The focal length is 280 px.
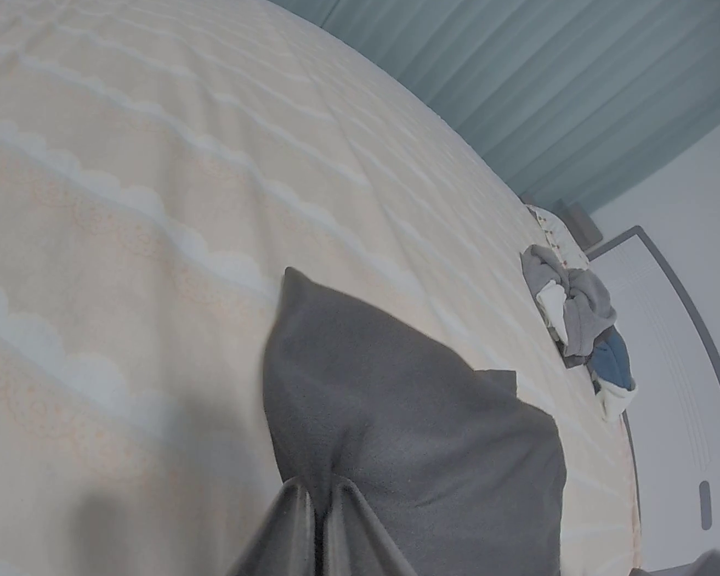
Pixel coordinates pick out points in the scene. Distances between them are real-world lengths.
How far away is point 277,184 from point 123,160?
95mm

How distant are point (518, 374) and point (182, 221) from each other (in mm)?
324

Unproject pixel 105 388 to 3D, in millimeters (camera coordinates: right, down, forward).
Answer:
(-85, 31, 68)

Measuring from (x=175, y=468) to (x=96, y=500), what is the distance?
0.095ft

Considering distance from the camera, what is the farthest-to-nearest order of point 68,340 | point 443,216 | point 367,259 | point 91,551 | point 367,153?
point 443,216
point 367,153
point 367,259
point 68,340
point 91,551

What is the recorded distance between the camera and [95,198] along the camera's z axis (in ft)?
0.32

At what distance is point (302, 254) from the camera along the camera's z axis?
0.530 feet

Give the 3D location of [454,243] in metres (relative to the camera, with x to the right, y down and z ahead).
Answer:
(0.109, -0.053, 0.329)

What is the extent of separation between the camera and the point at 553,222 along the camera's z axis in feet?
3.84

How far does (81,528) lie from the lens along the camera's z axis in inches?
1.55

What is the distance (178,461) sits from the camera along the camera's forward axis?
71mm

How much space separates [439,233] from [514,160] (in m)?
1.47

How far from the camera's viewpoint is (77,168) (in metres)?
0.10

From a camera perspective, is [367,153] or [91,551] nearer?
[91,551]

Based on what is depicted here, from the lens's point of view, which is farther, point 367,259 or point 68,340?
point 367,259

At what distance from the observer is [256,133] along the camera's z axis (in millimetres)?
202

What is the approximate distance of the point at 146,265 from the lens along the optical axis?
0.330 ft

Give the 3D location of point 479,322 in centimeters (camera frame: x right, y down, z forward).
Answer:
(11.6, 3.1, 26.9)

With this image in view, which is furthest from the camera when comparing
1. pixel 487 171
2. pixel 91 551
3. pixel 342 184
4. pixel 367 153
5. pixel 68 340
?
pixel 487 171

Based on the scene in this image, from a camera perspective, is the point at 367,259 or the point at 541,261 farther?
the point at 541,261

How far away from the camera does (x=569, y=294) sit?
1.583 feet

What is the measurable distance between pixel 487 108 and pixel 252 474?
1647mm

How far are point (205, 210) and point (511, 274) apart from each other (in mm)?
439
